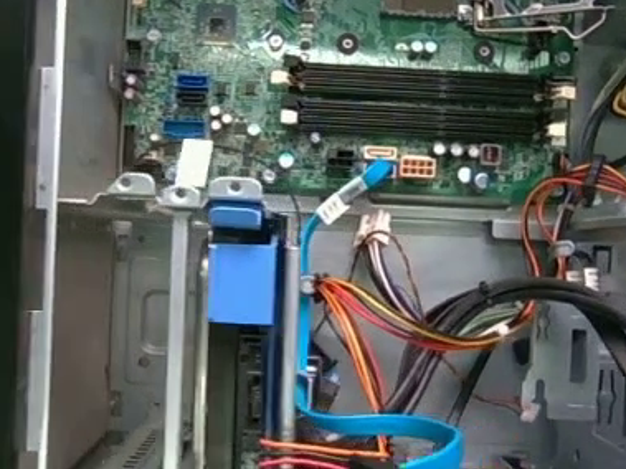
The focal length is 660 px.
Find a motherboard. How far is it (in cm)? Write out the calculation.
Position in the image: (341, 9)
Endpoints: (128, 26), (580, 26)
Size in the image = 580 − 128 = 452 px
Real size ≈ 24.6 cm
Distance from the camera = focal length × real size / size in the image = 660 × 24.6 / 452 = 35.9 cm
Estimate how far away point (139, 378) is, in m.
0.37
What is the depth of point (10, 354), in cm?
20.1
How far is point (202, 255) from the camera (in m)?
0.23
